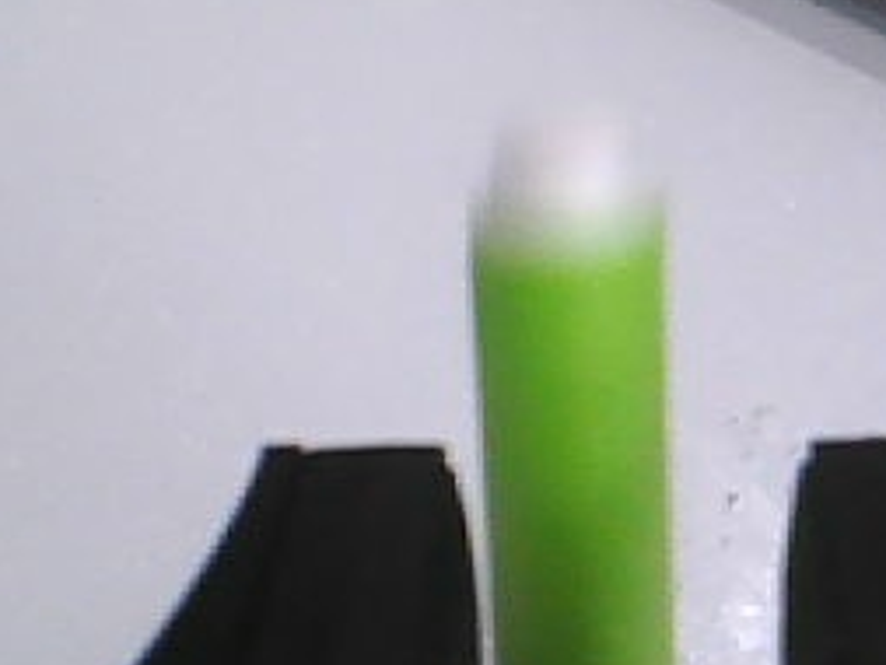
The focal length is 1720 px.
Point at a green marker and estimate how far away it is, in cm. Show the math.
Pixel: (565, 225)
Edge pixels: (492, 558), (667, 553)
Size in pixels = √((667 − 492)² + (558 − 553)²) = 175 px
Actual size ≈ 1.1 cm
Distance from the camera = focal length × actual size ÷ size in pixels = 1720 × 1.1 ÷ 175 = 10.8 cm
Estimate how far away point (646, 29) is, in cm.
39.3
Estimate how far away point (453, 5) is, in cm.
39.6
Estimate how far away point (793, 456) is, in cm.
30.2
